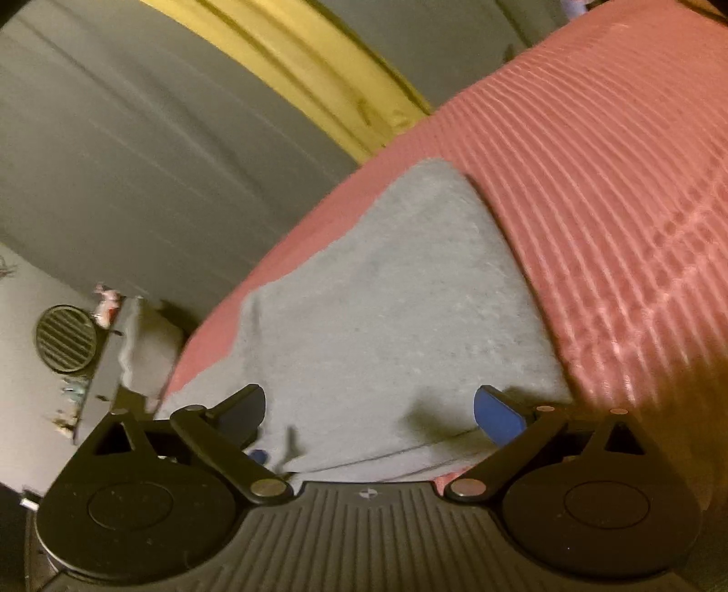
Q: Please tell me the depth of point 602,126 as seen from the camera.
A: 204 mm
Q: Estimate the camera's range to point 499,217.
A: 248 mm
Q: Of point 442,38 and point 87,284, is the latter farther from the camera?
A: yes
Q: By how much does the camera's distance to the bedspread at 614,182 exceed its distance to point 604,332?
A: 26 mm
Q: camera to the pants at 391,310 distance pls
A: 260 mm
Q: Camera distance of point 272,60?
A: 867 mm
